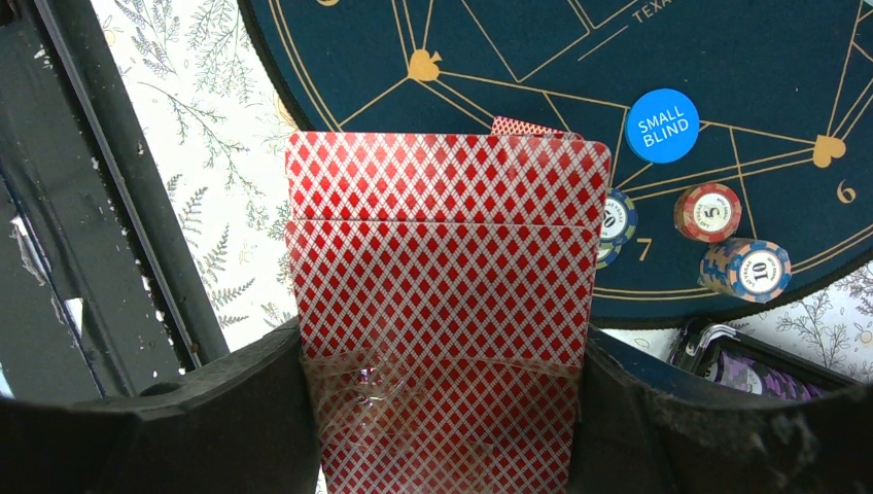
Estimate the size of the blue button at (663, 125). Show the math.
Actual size ≈ 5.1 cm
Endpoints: (636, 153), (689, 100)
Size in pixels = sqrt((689 - 636)^2 + (153 - 100)^2) = 75 px
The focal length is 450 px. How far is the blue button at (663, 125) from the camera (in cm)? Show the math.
Depth = focal length * actual size / size in pixels = 450 * 5.1 / 75 = 30.6 cm
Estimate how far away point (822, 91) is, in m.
0.308
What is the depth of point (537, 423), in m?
0.102
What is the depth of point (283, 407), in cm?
9.2
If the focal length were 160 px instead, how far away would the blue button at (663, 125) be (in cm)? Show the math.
Depth = focal length * actual size / size in pixels = 160 * 5.1 / 75 = 10.9 cm
